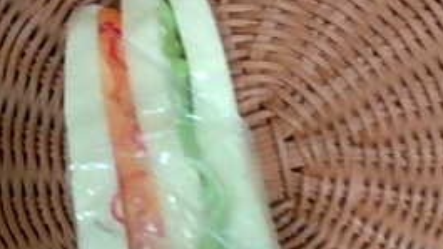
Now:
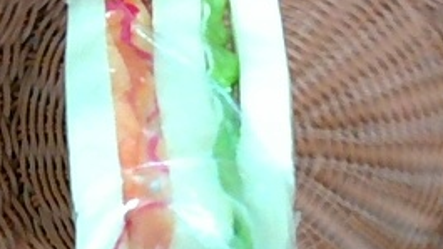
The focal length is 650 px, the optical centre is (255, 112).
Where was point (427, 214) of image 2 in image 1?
out of view
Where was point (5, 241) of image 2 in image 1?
out of view
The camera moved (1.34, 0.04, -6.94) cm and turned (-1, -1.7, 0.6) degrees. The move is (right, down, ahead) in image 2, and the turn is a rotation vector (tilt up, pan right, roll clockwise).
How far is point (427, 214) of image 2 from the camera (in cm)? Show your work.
Match in image 1: out of view, so can't triangulate
Depth ≈ 30.9 cm
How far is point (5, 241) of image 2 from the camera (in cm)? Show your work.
Match in image 1: out of view, so can't triangulate
Depth ≈ 31.1 cm
